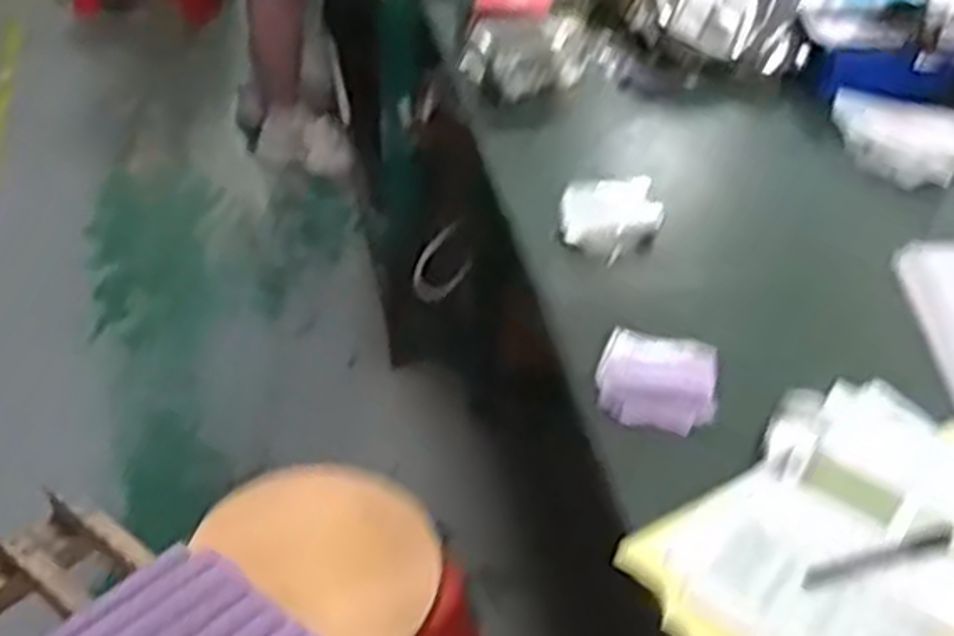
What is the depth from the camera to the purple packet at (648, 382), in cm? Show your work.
Edges: (593, 381), (717, 381)
Real size parallel to the image plane ≈ 11.6 cm
Apparent size = 717 − 593 = 124 px
Focal length ≈ 1070 px
Distance = focal length × real size / apparent size = 1070 × 11.6 / 124 = 100.1 cm
